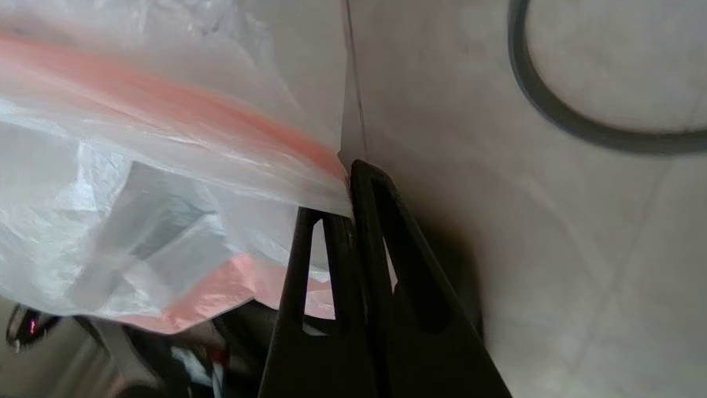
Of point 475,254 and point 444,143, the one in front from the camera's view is point 444,143.
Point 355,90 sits 0.51 meters from the camera.
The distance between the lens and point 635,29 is 0.41 meters.
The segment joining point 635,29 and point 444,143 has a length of 0.19 meters.
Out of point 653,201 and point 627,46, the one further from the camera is point 653,201.
